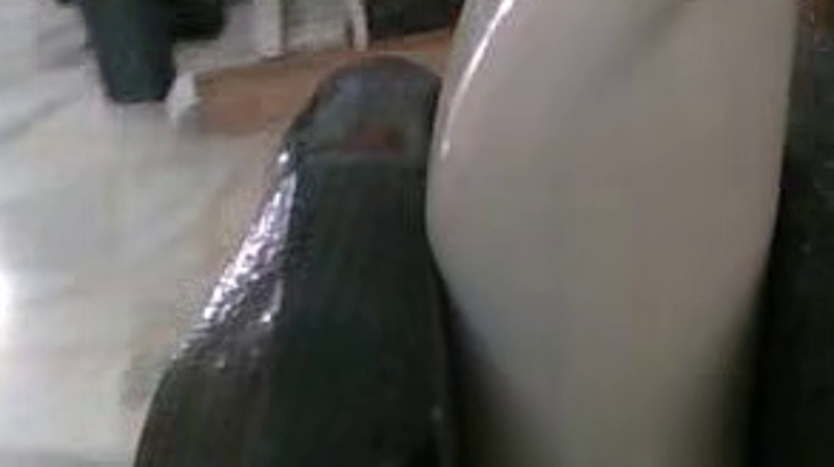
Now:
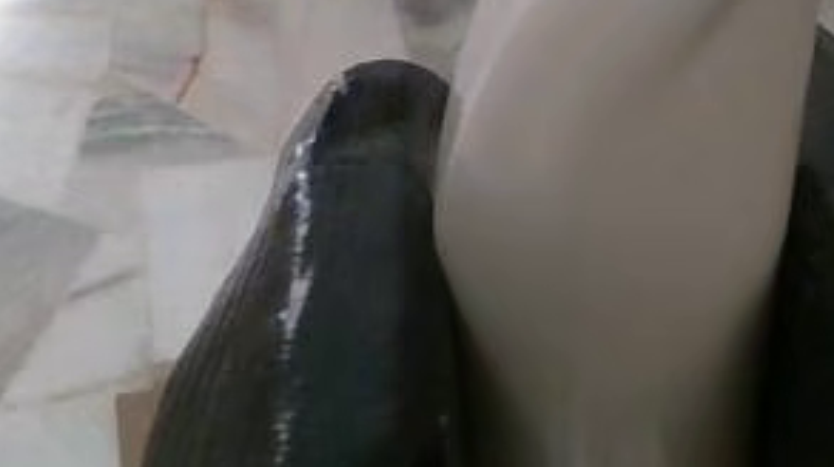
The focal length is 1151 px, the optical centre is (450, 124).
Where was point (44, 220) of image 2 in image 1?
[104, 462]
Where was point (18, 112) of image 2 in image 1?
[64, 382]
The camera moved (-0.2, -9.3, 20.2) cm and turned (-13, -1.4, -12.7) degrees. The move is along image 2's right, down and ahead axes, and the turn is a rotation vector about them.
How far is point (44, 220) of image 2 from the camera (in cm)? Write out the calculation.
In image 1: (104, 462)
Lens distortion: small
Without the rotation = (104, 462) rotated by (13, 1.4, 12.7) degrees = (110, 115)
Shift in y = 115 - 220 = -105 px
Pixels from centre = 115 - 124 = -9 px
Depth = (focal length × move down - pixels from centre × move ahead) / shift = (1151 × (-9.3) - (-9) × 20.2) / (-105) = (-10704.3 - (-181.8)) / (-105) = -10522.5 / (-105) = 100.2 cm
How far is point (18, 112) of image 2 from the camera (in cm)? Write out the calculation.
In image 1: (64, 382)
Lens distortion: small
Without the rotation = (64, 382) rotated by (13, 1.4, 12.7) degrees = (83, 33)
Shift in y = 33 - 112 = -79 px
Pixels from centre = 33 - 124 = -91 px
Depth = (focal length × move down - pixels from centre × move ahead) / shift = (1151 × (-9.3) - (-91) × 20.2) / (-79) = (-10704.3 - (-1838.2)) / (-79) = -8866.1 / (-79) = 112.2 cm
